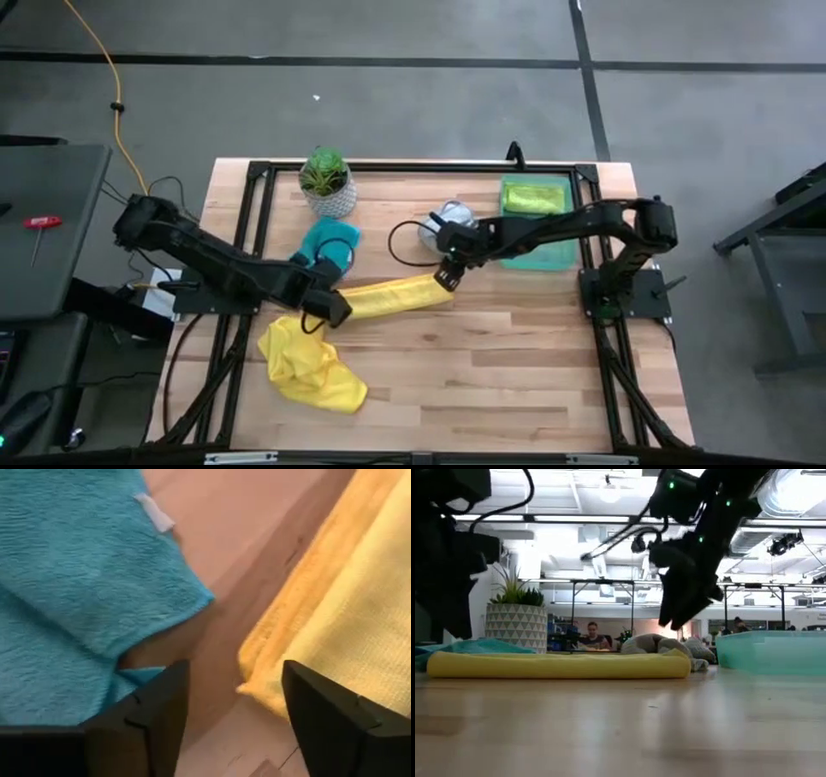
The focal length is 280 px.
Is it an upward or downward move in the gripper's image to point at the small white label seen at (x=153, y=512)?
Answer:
Up.
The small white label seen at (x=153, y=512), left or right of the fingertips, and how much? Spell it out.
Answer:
Left by two inches.
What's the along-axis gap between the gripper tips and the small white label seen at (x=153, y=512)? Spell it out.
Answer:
Three inches.
